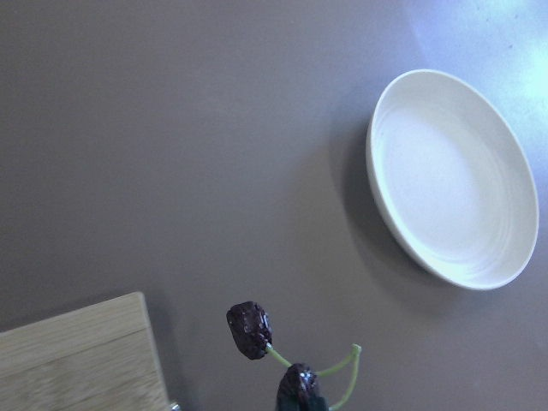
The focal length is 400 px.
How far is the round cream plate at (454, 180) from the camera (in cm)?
33.7
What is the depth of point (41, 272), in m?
0.214
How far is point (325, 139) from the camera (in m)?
0.329
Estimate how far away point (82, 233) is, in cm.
22.9
